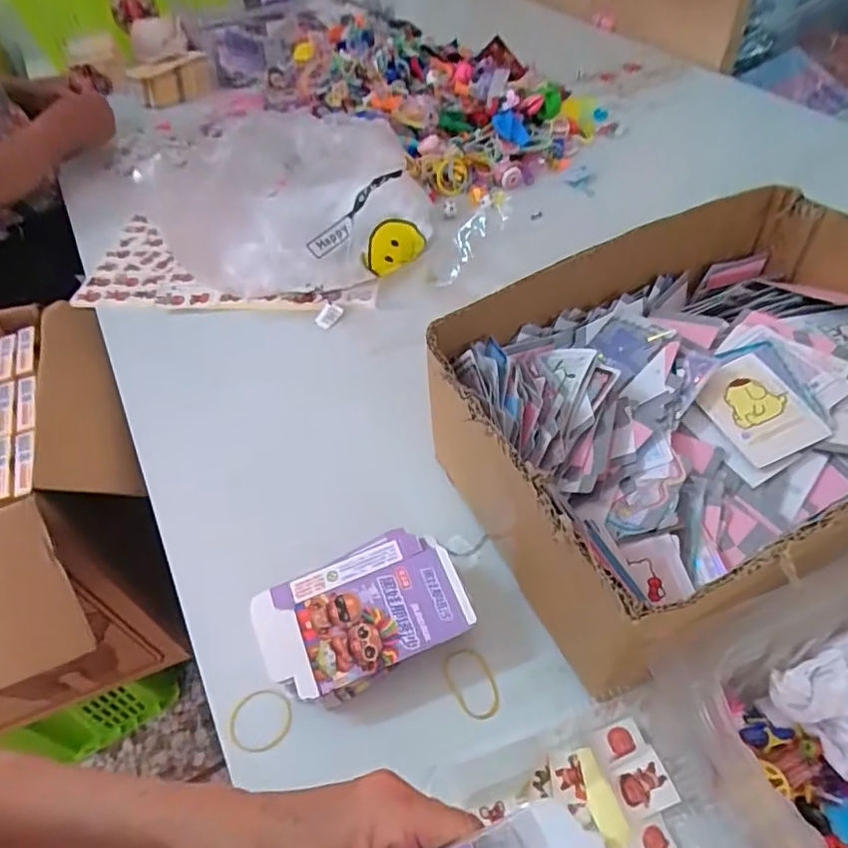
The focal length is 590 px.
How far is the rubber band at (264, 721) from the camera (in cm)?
43.1
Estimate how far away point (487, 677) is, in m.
0.438
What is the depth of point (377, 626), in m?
0.415
